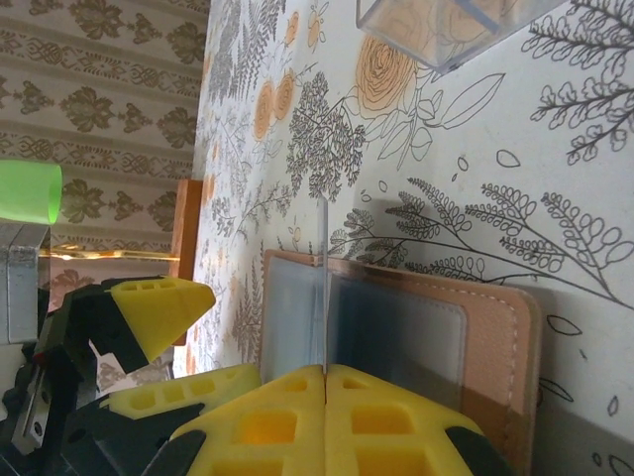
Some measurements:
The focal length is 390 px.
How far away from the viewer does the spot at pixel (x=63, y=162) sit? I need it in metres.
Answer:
Around 0.59m.
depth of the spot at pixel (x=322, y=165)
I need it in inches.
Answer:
Somewhere near 7in.
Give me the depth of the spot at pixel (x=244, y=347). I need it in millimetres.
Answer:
258mm or so.
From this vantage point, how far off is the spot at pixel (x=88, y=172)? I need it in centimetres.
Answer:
Approximately 61cm.
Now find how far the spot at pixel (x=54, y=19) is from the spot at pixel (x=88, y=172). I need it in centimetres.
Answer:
About 23cm, straight-line.
